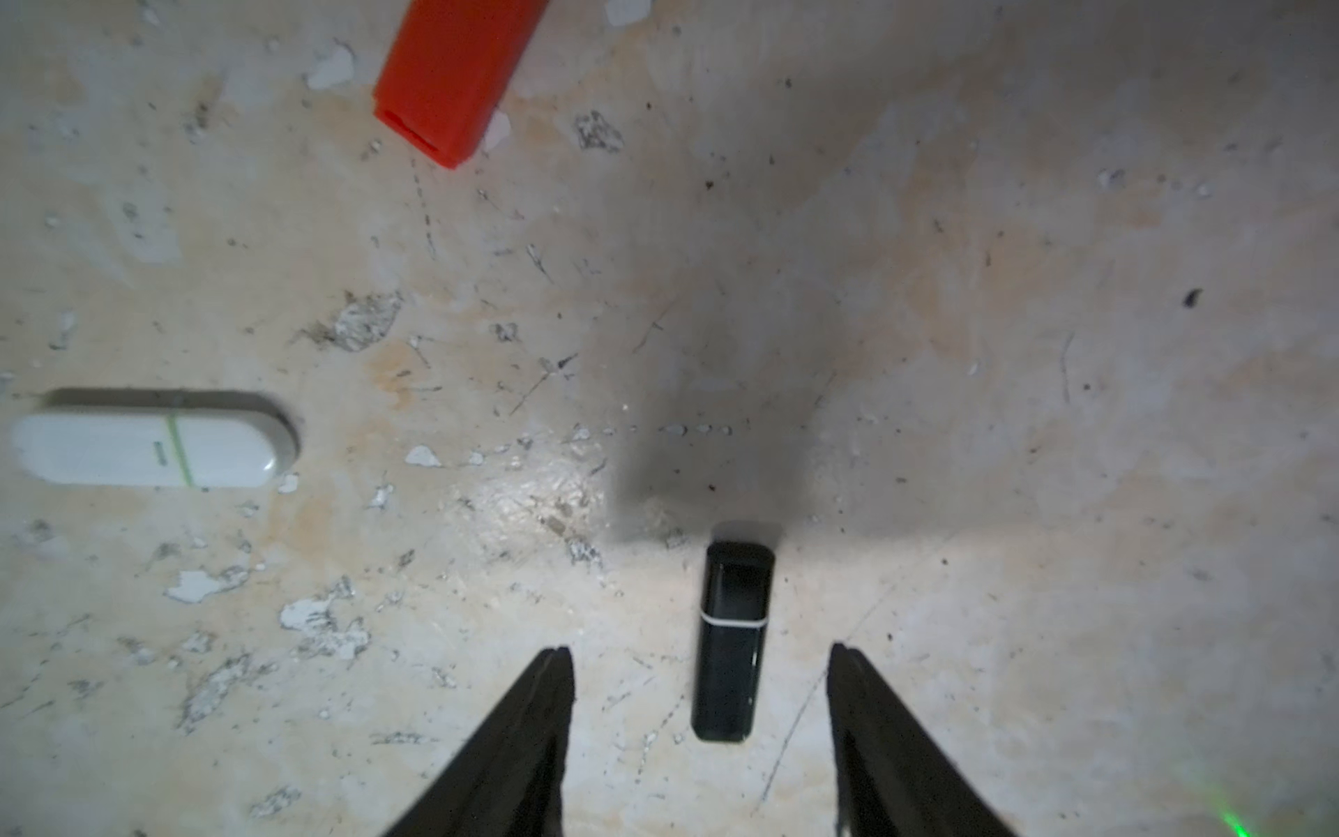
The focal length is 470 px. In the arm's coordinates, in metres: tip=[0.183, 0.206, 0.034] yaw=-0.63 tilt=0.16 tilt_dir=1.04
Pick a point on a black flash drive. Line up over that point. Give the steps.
Black flash drive: at (736, 591)
Where the gripper would land: (683, 583)
Error right in the image ≈ 0.013 m
Error up in the image ≈ 0.004 m
Image right, in the arm's axes = (cos(yaw), sin(yaw)) = (cos(-0.63), sin(-0.63)) = (0.808, -0.589)
Image up, in the arm's axes = (-sin(yaw), cos(yaw)) = (0.589, 0.808)
Move = error right × image right + error up × image up = 0.013 × (0.808, -0.589) + 0.004 × (0.589, 0.808) = (0.013, -0.004) m
Target = tip + move = (0.183, 0.206) + (0.013, -0.004) = (0.196, 0.202) m
Length of the move = √(0.013² + (-0.004)²) = 0.014 m
Lined up already (within 0.02 m)? 0.014 < 0.02, so yes
